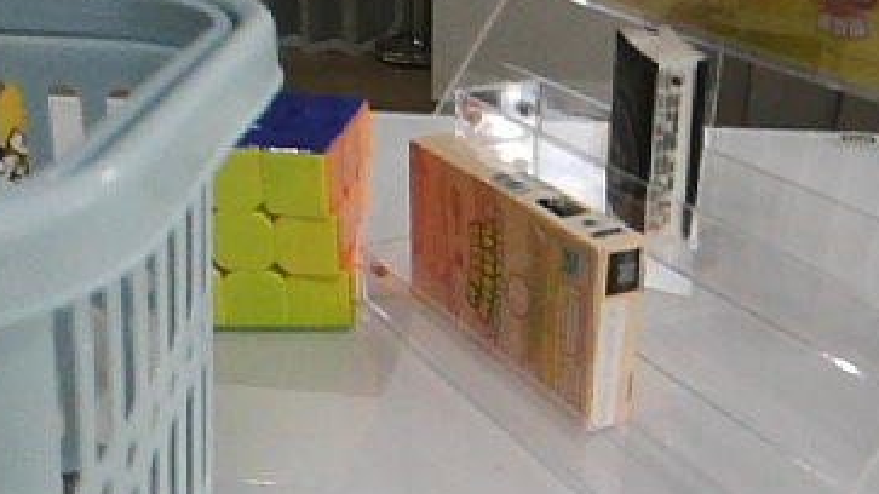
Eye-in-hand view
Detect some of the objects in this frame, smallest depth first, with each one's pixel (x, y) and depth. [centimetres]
orange small box: [548, 282], 48.5 cm
Rubik's cube: [291, 194], 53.1 cm

